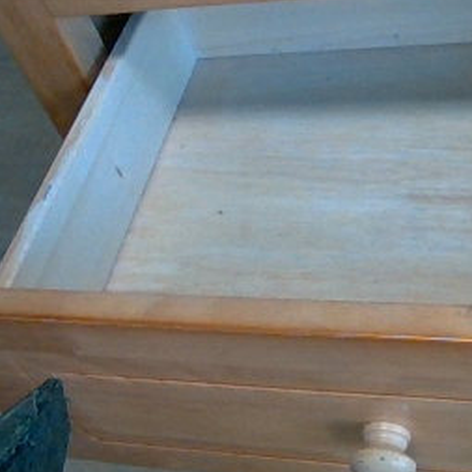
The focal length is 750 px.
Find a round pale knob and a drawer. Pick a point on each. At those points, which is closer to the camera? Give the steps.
Round pale knob: pixel (381, 461), depth ≈ 27.5 cm
Drawer: pixel (469, 215), depth ≈ 38.8 cm
Comparison: 27.5 < 38.8
Closer to the camera: round pale knob
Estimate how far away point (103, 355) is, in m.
0.278
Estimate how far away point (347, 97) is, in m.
0.460
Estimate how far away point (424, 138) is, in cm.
42.7
